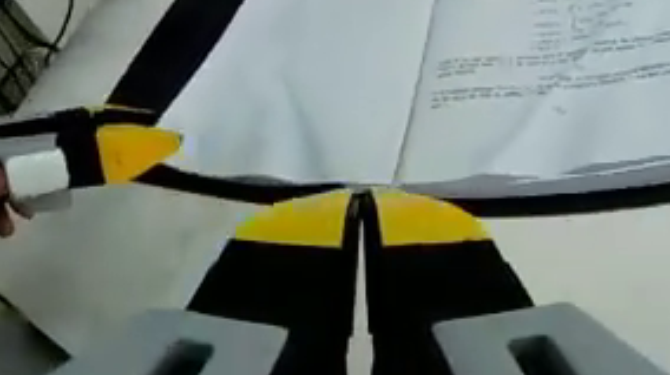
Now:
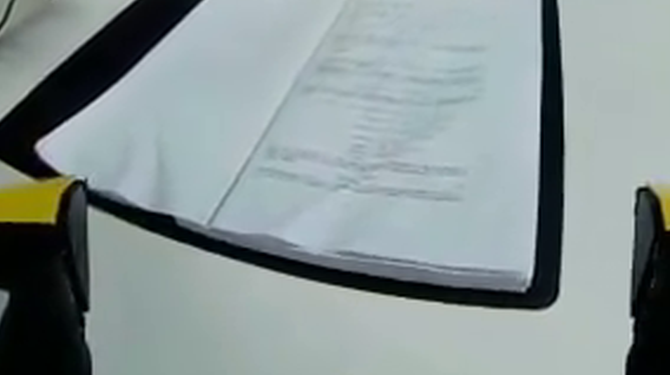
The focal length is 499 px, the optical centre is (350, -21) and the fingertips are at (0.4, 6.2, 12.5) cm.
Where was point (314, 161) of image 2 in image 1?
[502, 65]
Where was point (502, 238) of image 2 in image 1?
out of view
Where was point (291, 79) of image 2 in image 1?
out of view
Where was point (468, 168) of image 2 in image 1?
out of view
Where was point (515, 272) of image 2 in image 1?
out of view
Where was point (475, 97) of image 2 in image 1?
out of view
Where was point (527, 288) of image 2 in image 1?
out of view
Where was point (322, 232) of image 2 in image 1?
[547, 151]
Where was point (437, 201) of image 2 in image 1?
[667, 75]
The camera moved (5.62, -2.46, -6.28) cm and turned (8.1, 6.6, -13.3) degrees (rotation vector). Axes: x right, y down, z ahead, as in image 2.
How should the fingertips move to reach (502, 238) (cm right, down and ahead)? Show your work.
Same point in image 1: out of view, so can't triangulate
Depth ~ 22.3 cm
Right of the camera ~ 7.8 cm
Down from the camera ~ 13.3 cm
Offset = (right, down, depth) - fingertips = (7.8, 13.3, 22.3) - (0.4, 6.2, 12.5) = (7.4, 7.1, 9.8) cm
Would closing now pinch that exact spot? no
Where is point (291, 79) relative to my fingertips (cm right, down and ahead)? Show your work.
Same point in image 1: out of view, so can't triangulate
Depth ~ 38.7 cm
Right of the camera ~ -4.7 cm
Down from the camera ~ 7.9 cm
Offset = (right, down, depth) - fingertips = (-4.7, 7.9, 38.7) - (0.4, 6.2, 12.5) = (-5.1, 1.7, 26.2) cm
Would closing now pinch that exact spot? no
